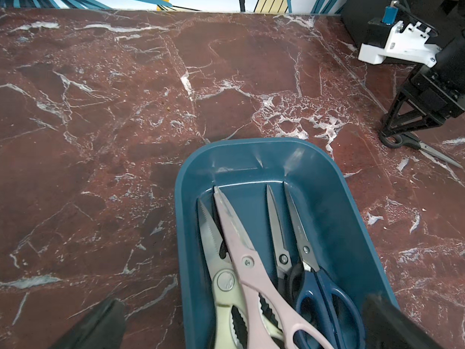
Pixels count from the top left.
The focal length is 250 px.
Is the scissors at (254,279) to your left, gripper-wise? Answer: nope
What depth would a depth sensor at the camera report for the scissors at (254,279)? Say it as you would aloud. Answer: two hundred twenty-two millimetres
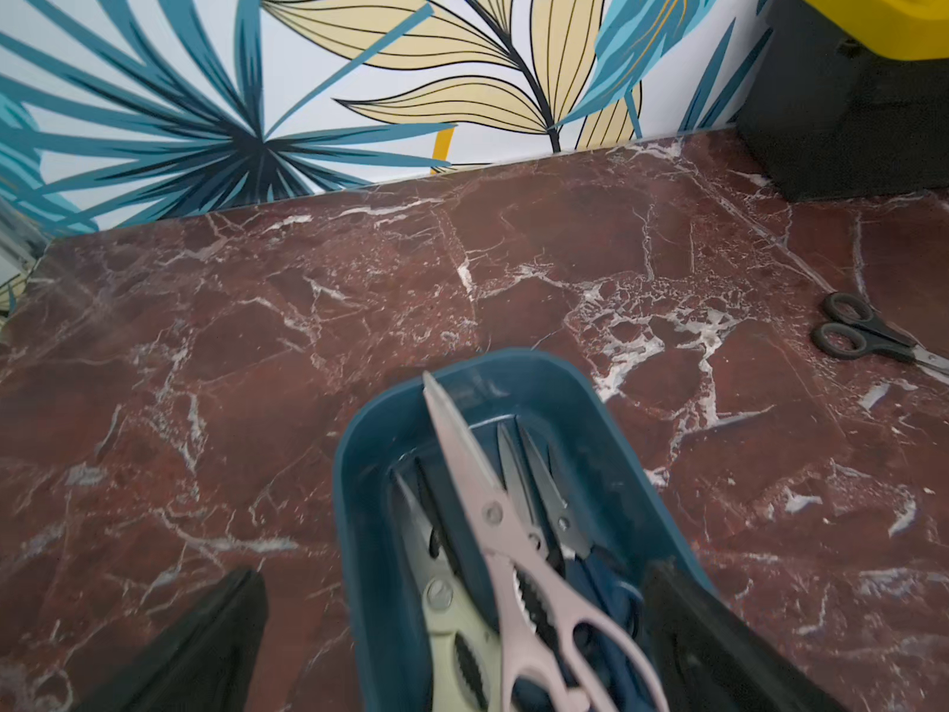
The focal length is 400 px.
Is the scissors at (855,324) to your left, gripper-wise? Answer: nope
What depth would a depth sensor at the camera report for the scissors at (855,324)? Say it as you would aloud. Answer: three hundred twenty-six millimetres
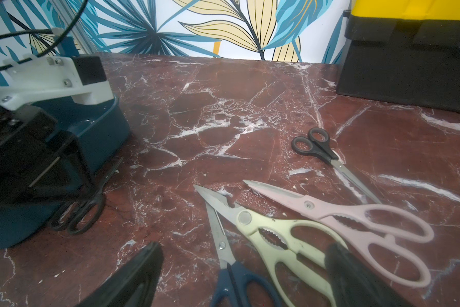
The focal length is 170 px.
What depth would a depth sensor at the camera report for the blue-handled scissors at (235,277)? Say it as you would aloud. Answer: one hundred seventy-one millimetres
